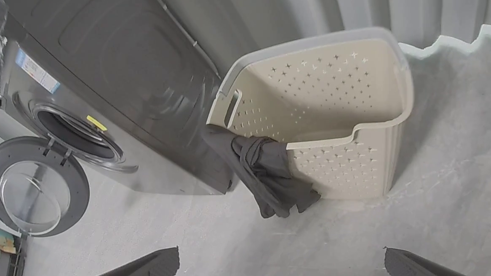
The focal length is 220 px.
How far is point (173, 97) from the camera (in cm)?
59.0
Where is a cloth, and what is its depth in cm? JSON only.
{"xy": [258, 160], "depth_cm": 40.1}
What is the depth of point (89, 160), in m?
0.714
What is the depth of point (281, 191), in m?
0.472
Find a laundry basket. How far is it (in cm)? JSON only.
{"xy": [334, 95], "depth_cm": 59.0}
